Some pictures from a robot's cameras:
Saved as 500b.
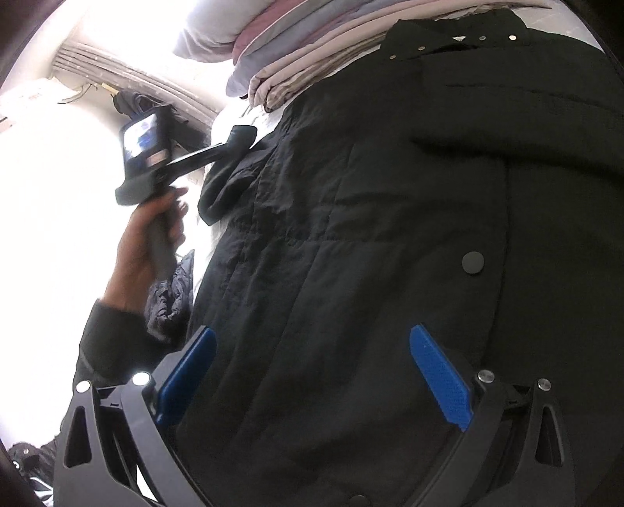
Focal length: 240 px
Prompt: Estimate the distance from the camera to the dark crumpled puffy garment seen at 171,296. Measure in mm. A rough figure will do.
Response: about 451 millimetres

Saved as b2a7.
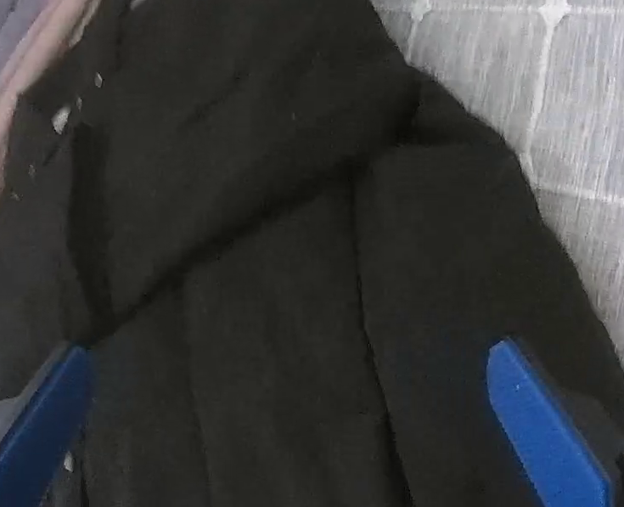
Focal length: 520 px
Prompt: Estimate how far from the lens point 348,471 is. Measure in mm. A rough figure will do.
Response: about 194 millimetres

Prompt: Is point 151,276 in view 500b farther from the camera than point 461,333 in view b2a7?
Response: yep

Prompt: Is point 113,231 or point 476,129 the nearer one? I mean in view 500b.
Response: point 476,129

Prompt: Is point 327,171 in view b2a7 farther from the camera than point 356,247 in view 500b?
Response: yep

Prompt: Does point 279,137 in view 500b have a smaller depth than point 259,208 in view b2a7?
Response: nope

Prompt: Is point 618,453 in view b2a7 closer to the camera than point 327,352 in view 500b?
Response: yep

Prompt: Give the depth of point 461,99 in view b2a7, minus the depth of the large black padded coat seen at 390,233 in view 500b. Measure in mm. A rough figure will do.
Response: 39 millimetres

